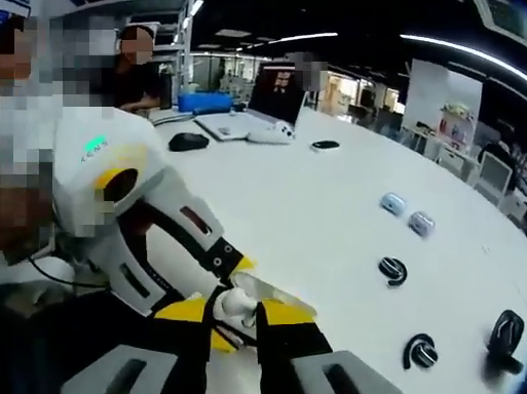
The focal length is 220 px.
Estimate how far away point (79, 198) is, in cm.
7.5
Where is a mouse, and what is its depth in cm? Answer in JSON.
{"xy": [182, 143], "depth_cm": 48.8}
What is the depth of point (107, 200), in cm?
8.9
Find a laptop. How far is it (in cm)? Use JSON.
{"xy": [278, 94], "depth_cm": 68.7}
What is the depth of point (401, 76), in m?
3.460
